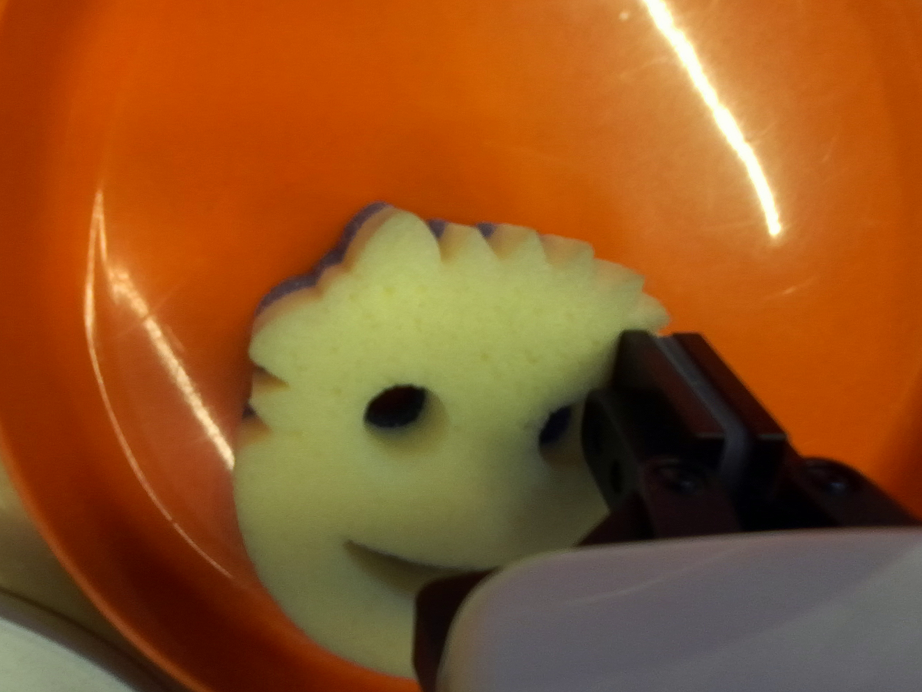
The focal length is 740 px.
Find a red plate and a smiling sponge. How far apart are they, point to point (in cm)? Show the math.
Red plate: at (752, 139), depth ≈ 17.6 cm
Smiling sponge: at (432, 356), depth ≈ 15.0 cm
Gap across the image ≈ 9.4 cm
Depth gap = 17.6 - 15.0 = 2.6 cm
Straight-line distance = sqrt(gap across the image^2 + depth gap^2) = sqrt(9.4^2 + 2.6^2) = 9.8 cm
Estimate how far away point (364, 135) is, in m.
0.171
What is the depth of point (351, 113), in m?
0.169
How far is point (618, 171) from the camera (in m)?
0.176
